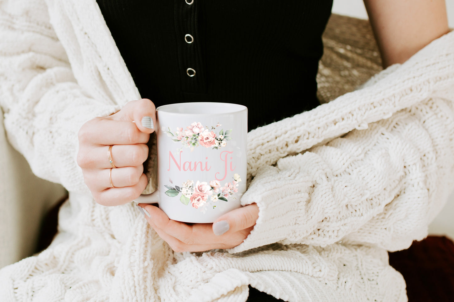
The span of the white ceramic mug from edge to edge is 7.7 cm.
From one end to the other, the mug rim is roughly 8.4 cm.
From where the picture was taken, the mug rim is about 39.2 cm away.
